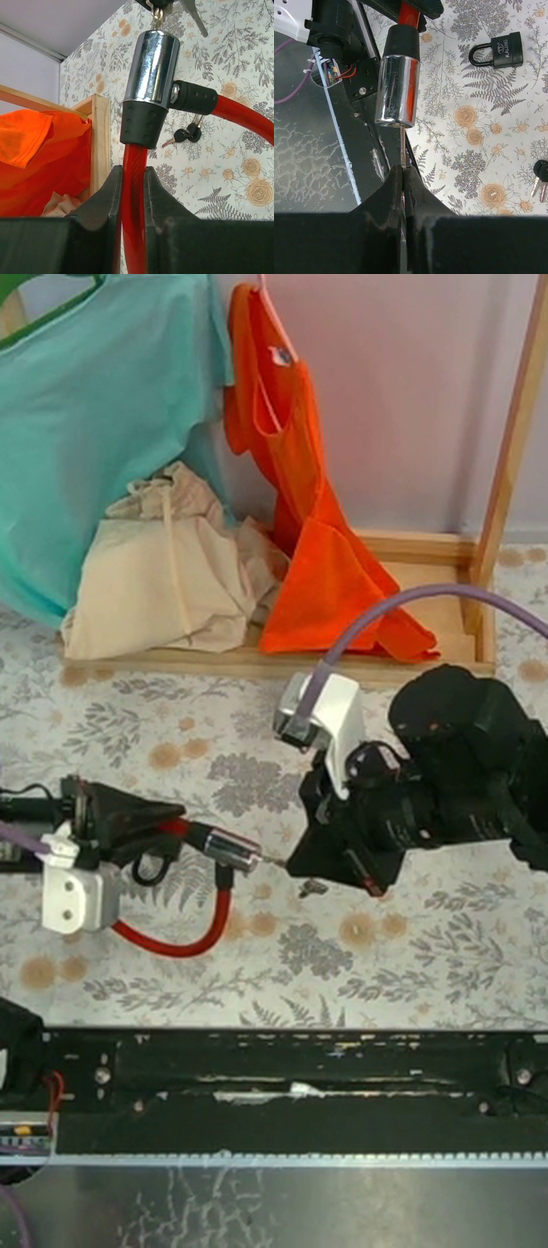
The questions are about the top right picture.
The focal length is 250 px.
Would you say the black padlock at column 499, row 50 is wider than 8.8 centimetres? Return a boolean.
false
Please tell me the depth of the black padlock at column 499, row 50 as seen from the camera. Roughly is fine. Spell it out.
forty-two centimetres
Report the depth value at the chrome cylinder at column 397, row 85. Roughly is fine. Spell it out.
fourteen centimetres
What's the overall length of the black padlock at column 499, row 50? Roughly is fine. Spell it out.
nine centimetres
